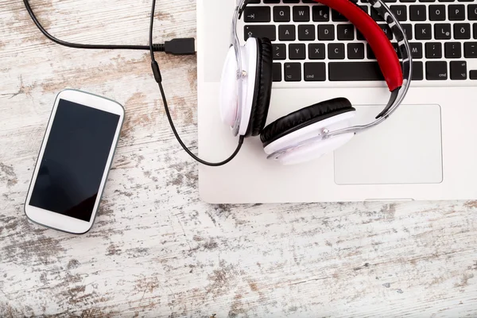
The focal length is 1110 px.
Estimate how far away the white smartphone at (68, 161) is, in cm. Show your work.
Edges: (95, 94), (55, 229)
True size across the line of sight ≈ 13.3 cm
Size in pixels = √((95 - 55)² + (229 - 94)²) = 141 px
Depth = focal length · true size / size in pixels = 1110 · 13.3 / 141 = 104.7 cm
